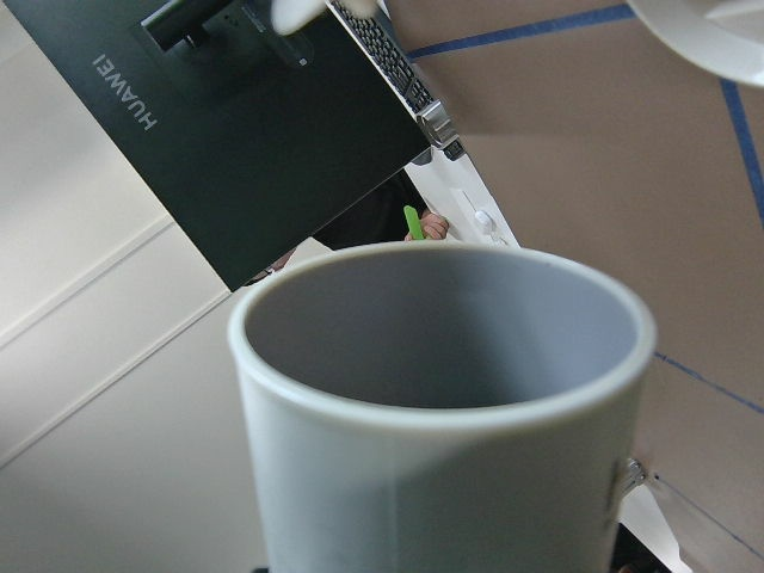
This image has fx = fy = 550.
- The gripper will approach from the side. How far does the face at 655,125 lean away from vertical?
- approximately 90°
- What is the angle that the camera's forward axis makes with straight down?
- approximately 85°
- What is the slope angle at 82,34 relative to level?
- approximately 89°
